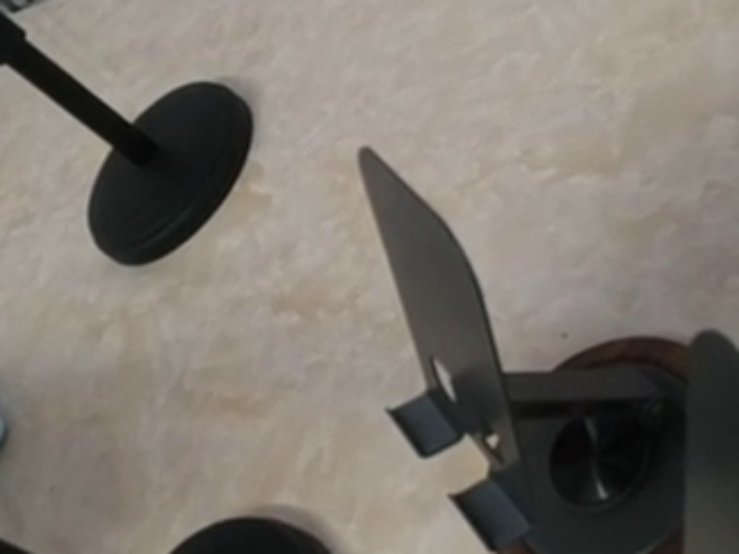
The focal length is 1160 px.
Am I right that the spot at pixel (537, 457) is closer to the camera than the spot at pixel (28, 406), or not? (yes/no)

Yes

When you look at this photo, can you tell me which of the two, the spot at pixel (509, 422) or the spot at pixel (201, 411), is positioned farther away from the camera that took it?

The spot at pixel (201, 411).

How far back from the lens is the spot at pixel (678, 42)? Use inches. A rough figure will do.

It's about 18 inches away.

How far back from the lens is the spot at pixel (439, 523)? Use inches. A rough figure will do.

Its depth is about 16 inches.

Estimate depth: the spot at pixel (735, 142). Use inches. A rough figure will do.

Close to 16 inches.

